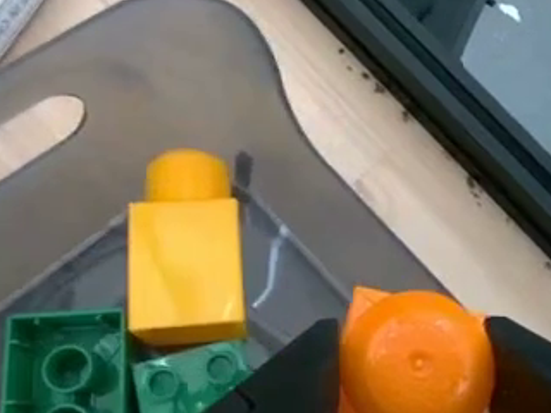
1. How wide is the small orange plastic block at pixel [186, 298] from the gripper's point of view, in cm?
I'd say 3.1 cm.
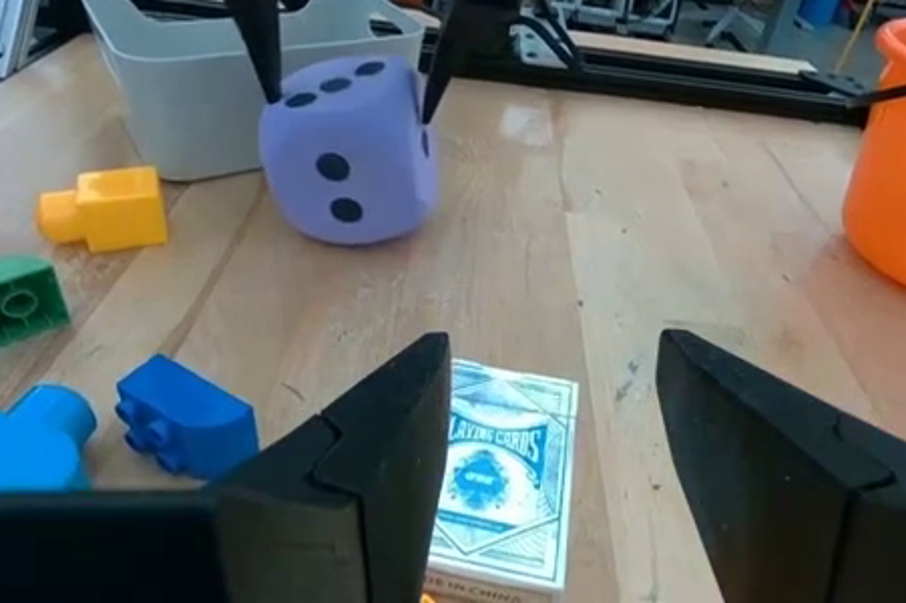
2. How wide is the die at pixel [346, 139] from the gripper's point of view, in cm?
I'd say 9.1 cm.
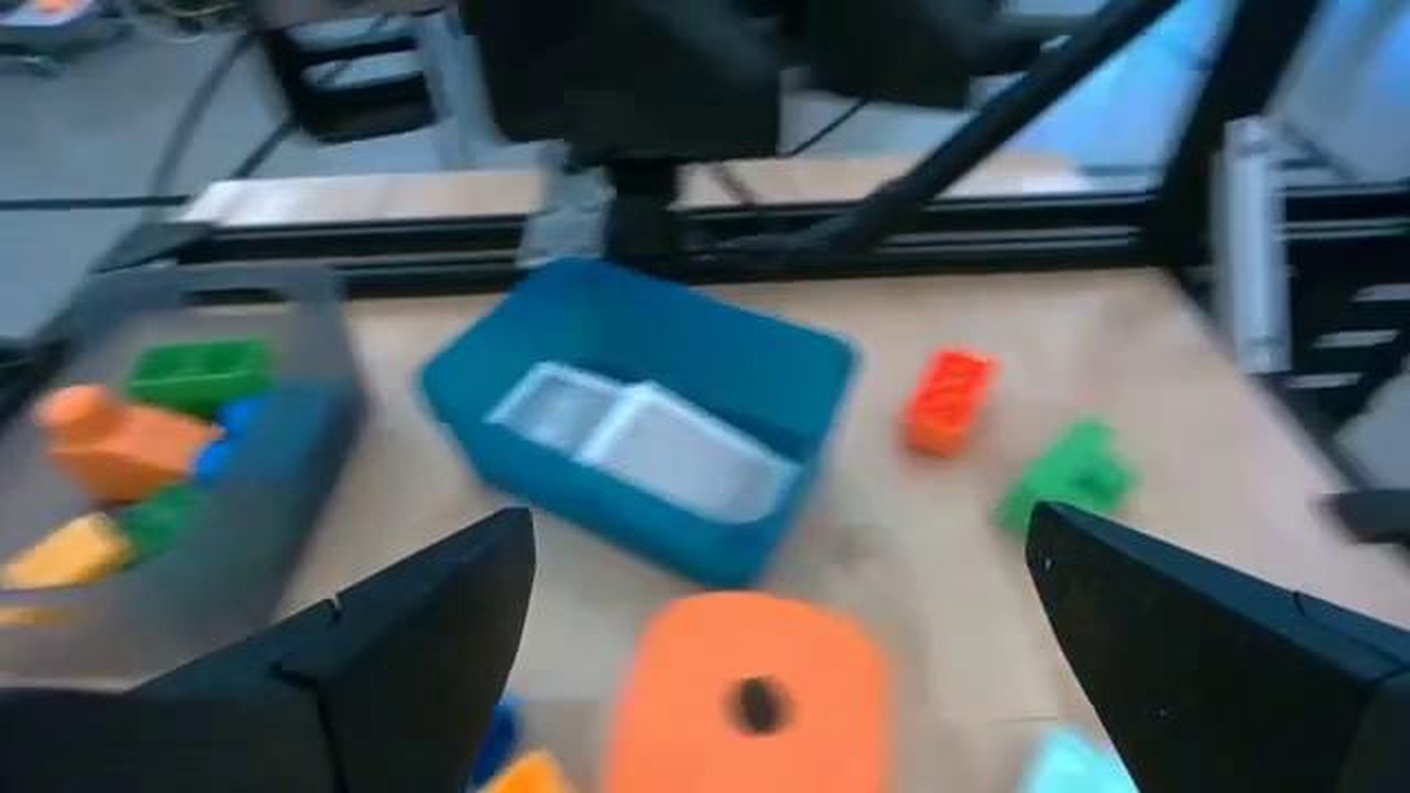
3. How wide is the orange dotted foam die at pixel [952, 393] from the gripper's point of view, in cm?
I'd say 3.5 cm.
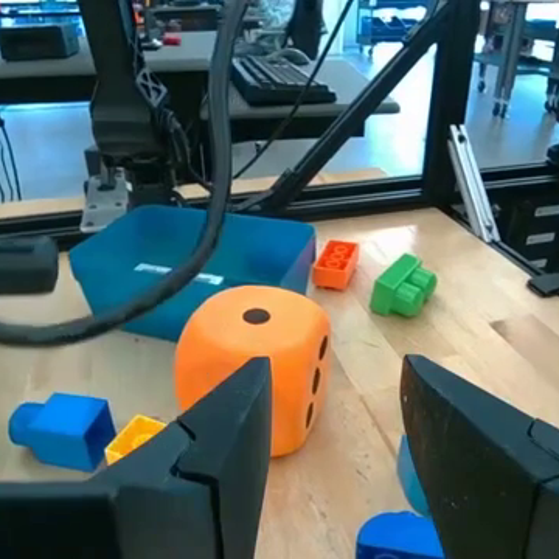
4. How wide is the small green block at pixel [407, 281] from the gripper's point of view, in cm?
I'd say 4.4 cm.
